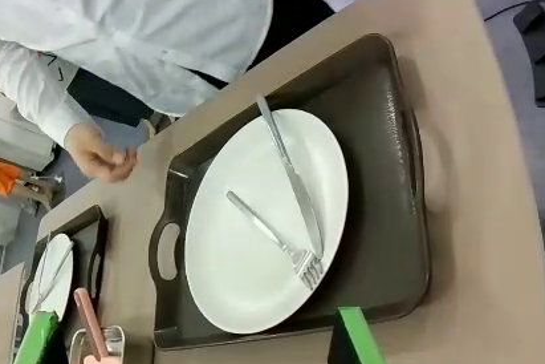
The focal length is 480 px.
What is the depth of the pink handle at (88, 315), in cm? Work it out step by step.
Actual span ≈ 10.6 cm
Edges: (79, 289), (102, 357)
Span in the image = sqrt((102 - 79)^2 + (357 - 289)^2) = 72 px
Distance = focal length * actual span / span in the image = 480 * 10.6 / 72 = 70.7 cm
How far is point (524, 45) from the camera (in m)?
1.11
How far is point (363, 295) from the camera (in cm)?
41.7
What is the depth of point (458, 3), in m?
0.41
